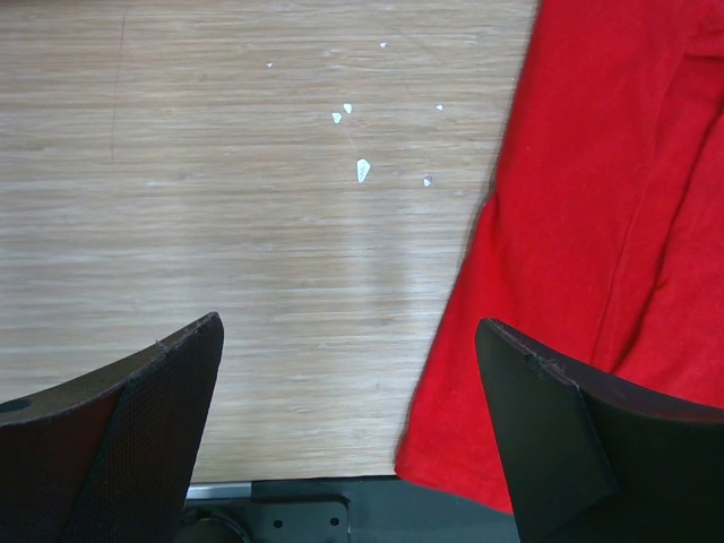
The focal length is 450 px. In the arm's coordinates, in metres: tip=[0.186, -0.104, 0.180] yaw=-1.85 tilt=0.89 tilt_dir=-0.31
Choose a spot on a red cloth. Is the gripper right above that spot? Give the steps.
Red cloth: at (596, 253)
Spot straight below the gripper: (346, 301)
Error right in the picture: about 0.182 m
Error up in the picture: about 0.033 m
Picture right, in the arm's axes = (cos(yaw), sin(yaw)) = (cos(-1.85), sin(-1.85)) = (-0.276, -0.961)
Picture up, in the arm's axes = (-sin(yaw), cos(yaw)) = (0.961, -0.276)
Move = error right * picture right + error up * picture up = 0.182 * (-0.276, -0.961) + 0.033 * (0.961, -0.276) = (-0.019, -0.184) m
Target = tip + move = (0.186, -0.104) + (-0.019, -0.184) = (0.167, -0.288) m
Length of the move = sqrt((-0.019)^2 + (-0.184)^2) = 0.185 m
Lined up (within 0.02 m)? 0.185 >= 0.02, so no
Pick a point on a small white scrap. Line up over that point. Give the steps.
Small white scrap: at (363, 166)
Spot straight below the gripper: (346, 301)
Error right in the picture: about 0.013 m
Error up in the picture: about 0.095 m
Picture right, in the arm's axes = (cos(yaw), sin(yaw)) = (cos(-1.85), sin(-1.85)) = (-0.276, -0.961)
Picture up, in the arm's axes = (-sin(yaw), cos(yaw)) = (0.961, -0.276)
Move = error right * picture right + error up * picture up = 0.013 * (-0.276, -0.961) + 0.095 * (0.961, -0.276) = (0.088, -0.039) m
Target = tip + move = (0.186, -0.104) + (0.088, -0.039) = (0.274, -0.143) m
Length of the move = sqrt(0.088^2 + (-0.039)^2) = 0.096 m
Lined up already (within 0.02 m)? 0.096 >= 0.02, so no
